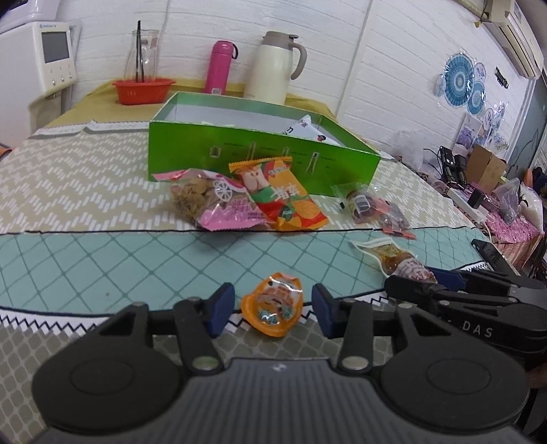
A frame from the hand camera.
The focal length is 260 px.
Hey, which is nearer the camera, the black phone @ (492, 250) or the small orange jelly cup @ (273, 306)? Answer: small orange jelly cup
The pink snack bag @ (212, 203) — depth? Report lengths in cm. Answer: 18
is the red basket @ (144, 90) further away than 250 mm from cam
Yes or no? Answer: yes
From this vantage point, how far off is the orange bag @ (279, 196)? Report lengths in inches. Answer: 10
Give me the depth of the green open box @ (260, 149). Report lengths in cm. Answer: 26
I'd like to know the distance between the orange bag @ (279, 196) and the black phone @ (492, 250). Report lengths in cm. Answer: 39
